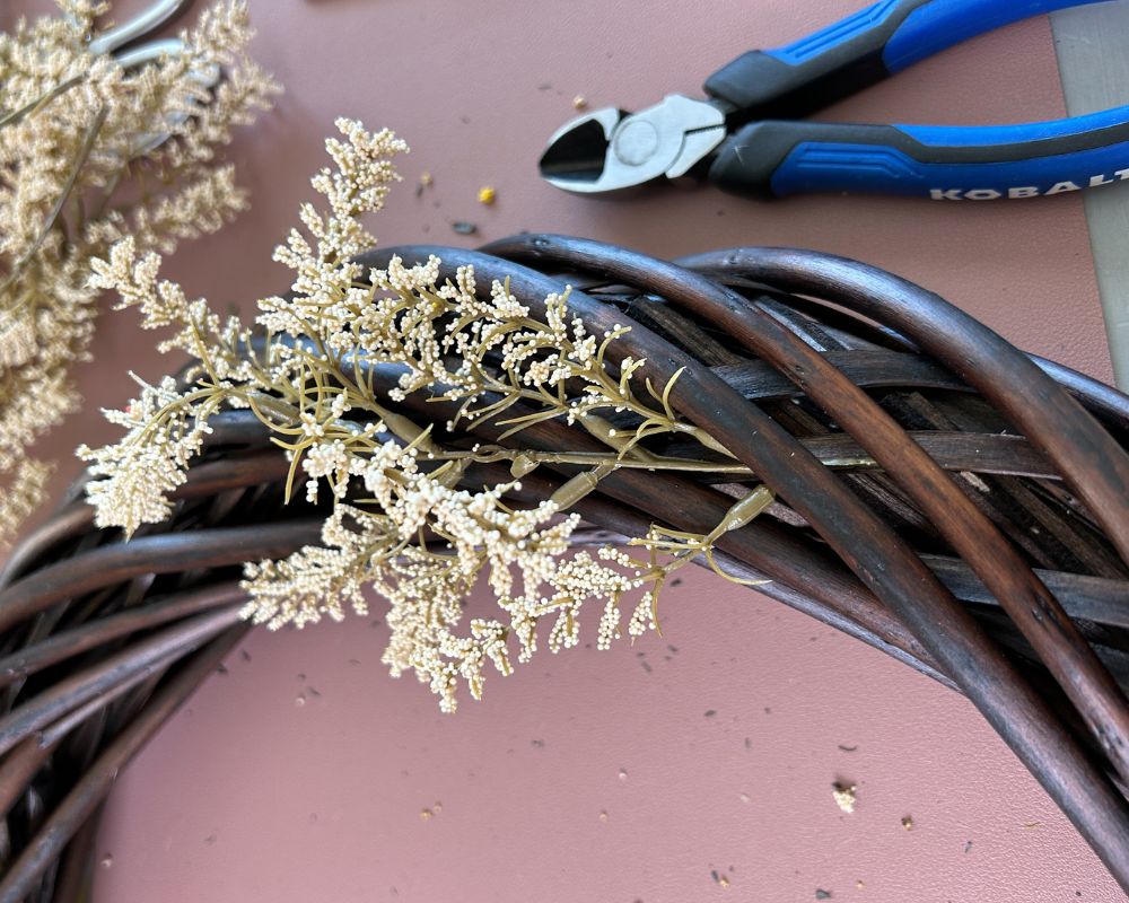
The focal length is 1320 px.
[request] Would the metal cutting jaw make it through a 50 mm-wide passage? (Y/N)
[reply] Y
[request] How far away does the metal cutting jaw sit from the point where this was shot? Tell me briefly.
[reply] From the lens, the metal cutting jaw is about 359 mm away.
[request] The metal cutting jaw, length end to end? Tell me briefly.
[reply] Lengthwise, the metal cutting jaw comes in at around 52 mm.
